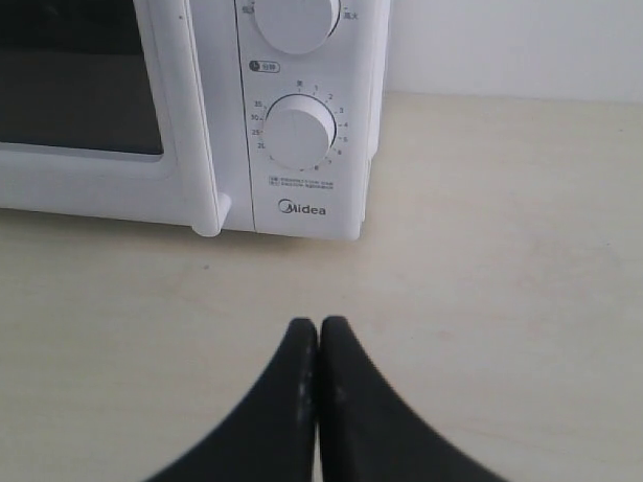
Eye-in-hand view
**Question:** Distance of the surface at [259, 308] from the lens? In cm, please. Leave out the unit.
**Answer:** 35.3

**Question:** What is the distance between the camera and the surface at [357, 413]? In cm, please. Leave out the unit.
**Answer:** 7.9

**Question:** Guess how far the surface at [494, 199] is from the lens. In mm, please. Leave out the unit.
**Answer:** 449

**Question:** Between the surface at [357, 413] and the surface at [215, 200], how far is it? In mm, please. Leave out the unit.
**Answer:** 274

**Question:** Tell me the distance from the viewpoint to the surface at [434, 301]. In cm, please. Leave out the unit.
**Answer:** 35.5

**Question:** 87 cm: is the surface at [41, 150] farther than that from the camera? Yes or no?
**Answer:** no

